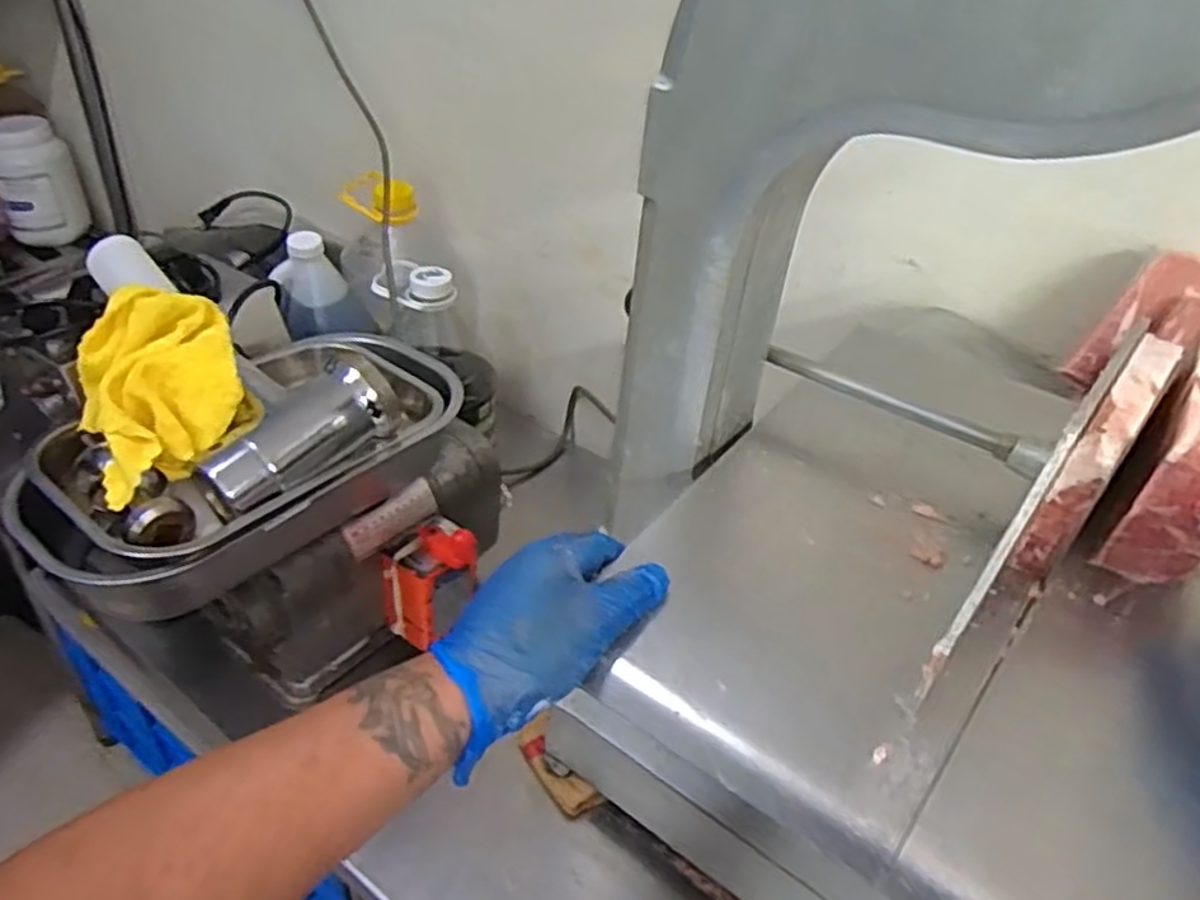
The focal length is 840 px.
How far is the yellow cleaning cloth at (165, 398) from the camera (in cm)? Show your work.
Edges: (121, 288), (121, 511)
True size: about 17.3 cm
Size in the image = 511 - 288 = 223 px
Distance = focal length * true size / size in the image = 840 * 17.3 / 223 = 65.2 cm
